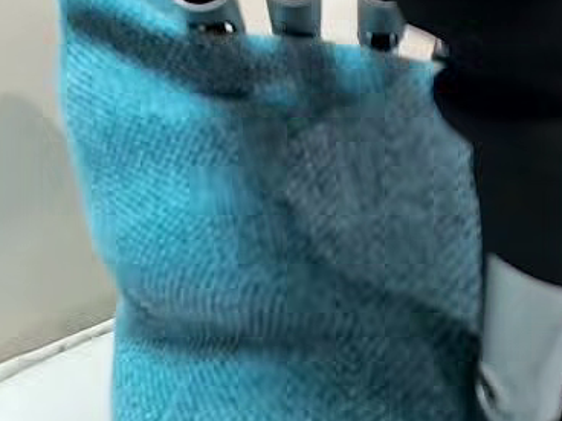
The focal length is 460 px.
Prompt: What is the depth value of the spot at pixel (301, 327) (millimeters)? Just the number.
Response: 91

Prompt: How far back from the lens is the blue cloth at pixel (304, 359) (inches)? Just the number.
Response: 3.5

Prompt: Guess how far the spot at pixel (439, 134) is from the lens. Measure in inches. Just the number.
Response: 4.5

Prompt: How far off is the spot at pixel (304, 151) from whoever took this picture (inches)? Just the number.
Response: 4.4

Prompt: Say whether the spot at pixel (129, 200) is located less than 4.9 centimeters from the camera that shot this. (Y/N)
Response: N

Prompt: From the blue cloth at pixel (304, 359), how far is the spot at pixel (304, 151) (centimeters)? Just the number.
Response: 4.9

